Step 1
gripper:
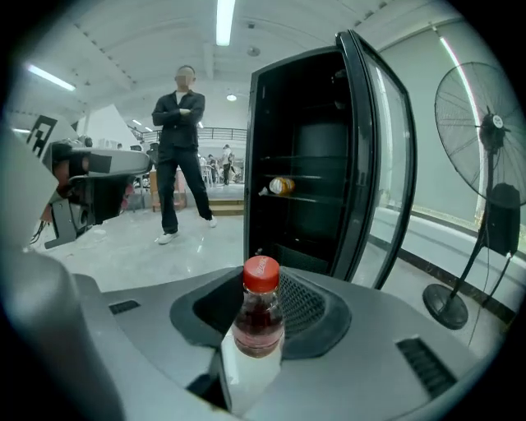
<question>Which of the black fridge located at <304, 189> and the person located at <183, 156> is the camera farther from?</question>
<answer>The person</answer>
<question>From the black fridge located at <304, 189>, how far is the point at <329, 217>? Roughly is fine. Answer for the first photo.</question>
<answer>Approx. 0.19m</answer>
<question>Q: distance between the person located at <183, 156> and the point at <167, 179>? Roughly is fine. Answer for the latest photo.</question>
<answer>Approx. 0.26m</answer>
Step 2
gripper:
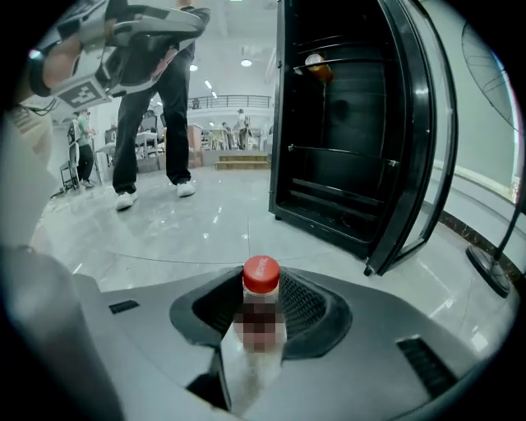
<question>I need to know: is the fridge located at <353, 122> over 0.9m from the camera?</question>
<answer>Nope</answer>
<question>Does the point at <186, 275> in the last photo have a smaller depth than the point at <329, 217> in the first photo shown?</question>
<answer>Yep</answer>
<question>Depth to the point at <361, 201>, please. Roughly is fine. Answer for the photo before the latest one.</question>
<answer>Approx. 0.22m</answer>
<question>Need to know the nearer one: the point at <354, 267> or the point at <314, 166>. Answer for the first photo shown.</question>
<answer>The point at <354, 267></answer>
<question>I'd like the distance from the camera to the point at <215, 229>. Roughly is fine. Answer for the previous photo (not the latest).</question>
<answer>Approx. 1.40m</answer>
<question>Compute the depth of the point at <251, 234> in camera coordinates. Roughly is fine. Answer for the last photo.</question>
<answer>Approx. 0.38m</answer>
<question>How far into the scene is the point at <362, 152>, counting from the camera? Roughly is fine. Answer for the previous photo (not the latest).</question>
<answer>Approx. 0.20m</answer>
